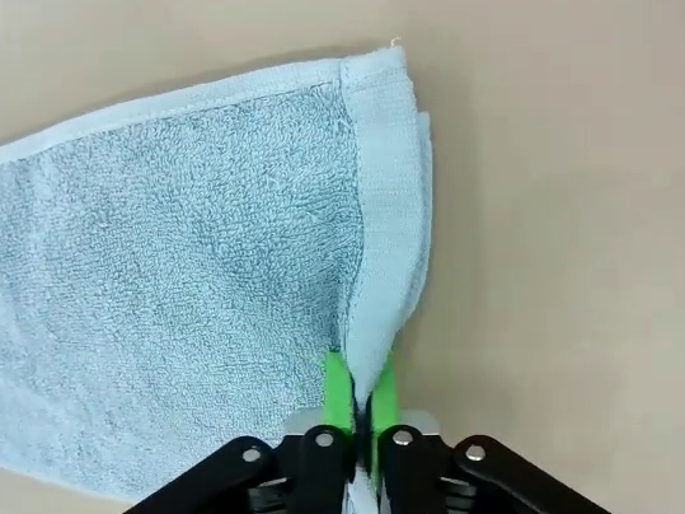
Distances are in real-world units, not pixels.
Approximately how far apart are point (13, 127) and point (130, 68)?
0.062 metres

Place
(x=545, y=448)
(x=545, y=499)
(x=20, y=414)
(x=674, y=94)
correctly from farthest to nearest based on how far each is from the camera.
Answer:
1. (x=20, y=414)
2. (x=545, y=448)
3. (x=674, y=94)
4. (x=545, y=499)

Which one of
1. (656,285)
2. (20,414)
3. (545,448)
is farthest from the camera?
(20,414)

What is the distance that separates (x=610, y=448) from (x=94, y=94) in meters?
0.244

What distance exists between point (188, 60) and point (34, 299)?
0.399 ft

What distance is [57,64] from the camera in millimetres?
135

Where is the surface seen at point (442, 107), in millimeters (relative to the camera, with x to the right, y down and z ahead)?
(29, -44, 128)

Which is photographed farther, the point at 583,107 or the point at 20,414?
the point at 20,414

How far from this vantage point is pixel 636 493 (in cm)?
16.7

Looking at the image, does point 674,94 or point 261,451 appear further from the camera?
point 674,94

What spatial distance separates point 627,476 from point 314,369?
0.501ft

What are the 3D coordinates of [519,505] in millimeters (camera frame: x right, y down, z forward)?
(36, 50, 78)

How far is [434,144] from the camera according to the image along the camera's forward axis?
13.1 centimetres

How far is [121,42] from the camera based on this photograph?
0.429ft

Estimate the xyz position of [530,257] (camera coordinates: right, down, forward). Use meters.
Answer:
(0.060, 0.000, 0.139)

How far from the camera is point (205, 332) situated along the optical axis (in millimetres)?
158

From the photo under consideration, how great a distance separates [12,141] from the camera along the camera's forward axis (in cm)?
14.6

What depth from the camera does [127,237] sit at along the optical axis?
0.151 meters

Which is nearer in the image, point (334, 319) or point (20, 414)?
point (334, 319)

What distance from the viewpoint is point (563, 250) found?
0.137 meters

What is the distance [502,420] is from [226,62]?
15.8 centimetres

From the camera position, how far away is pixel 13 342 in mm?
177

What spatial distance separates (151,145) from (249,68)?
0.042 m
